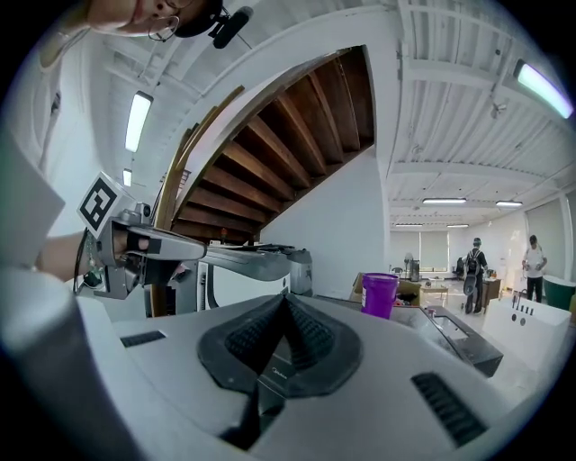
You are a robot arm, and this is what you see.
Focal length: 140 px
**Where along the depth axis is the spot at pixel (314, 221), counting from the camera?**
1.81 m.

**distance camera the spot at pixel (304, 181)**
1.68 m.

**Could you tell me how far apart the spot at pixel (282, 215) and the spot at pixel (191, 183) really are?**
1.29 m.

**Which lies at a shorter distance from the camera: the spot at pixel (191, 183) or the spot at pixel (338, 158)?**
The spot at pixel (191, 183).

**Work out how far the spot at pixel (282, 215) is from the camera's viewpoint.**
2.03 m.

